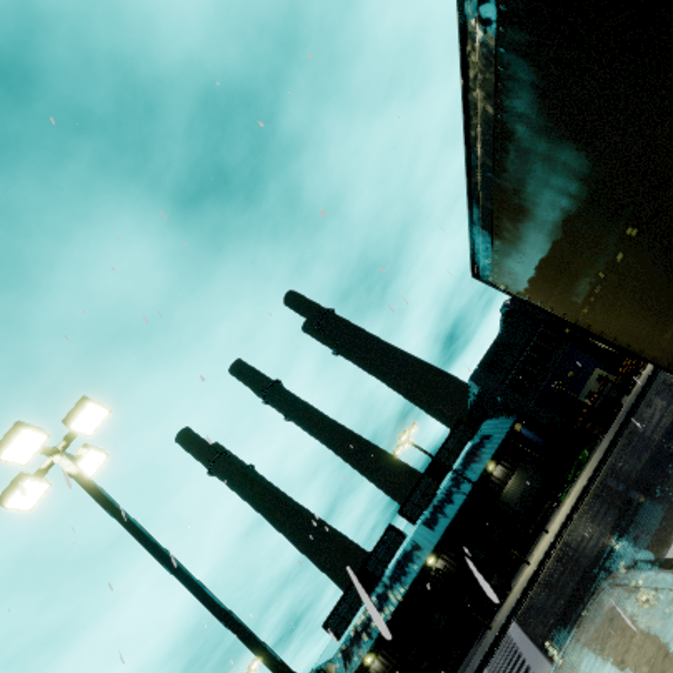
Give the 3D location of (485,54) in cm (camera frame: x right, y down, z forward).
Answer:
(82, -154, 295)

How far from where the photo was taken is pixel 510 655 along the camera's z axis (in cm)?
1903

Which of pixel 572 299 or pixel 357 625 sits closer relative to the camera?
pixel 572 299

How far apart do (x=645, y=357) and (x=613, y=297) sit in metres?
0.88

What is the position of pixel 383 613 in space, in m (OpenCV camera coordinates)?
(3.66, 20.89, 39.28)

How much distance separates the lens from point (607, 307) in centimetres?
437

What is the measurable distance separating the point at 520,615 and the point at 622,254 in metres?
23.9

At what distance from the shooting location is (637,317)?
422 centimetres

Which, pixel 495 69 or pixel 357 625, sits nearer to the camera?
pixel 495 69

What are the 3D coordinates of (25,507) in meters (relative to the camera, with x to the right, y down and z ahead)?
(-5.99, 3.32, 10.31)

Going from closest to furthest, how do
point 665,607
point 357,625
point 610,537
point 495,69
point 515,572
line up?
point 495,69 → point 665,607 → point 610,537 → point 515,572 → point 357,625

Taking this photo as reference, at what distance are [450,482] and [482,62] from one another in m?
45.7

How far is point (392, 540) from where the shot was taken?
159 ft

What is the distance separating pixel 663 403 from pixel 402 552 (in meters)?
30.5

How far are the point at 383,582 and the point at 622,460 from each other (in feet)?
93.9

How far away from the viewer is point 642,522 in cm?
1223

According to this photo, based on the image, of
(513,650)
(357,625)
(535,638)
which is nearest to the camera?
(535,638)

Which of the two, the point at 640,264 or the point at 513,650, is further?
the point at 513,650

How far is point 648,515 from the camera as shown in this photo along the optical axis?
12.0 metres

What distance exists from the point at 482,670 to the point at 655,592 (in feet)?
64.3

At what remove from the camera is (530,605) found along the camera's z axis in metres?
21.7

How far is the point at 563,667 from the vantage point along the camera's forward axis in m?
10.1

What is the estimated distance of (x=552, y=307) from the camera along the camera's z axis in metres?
4.95
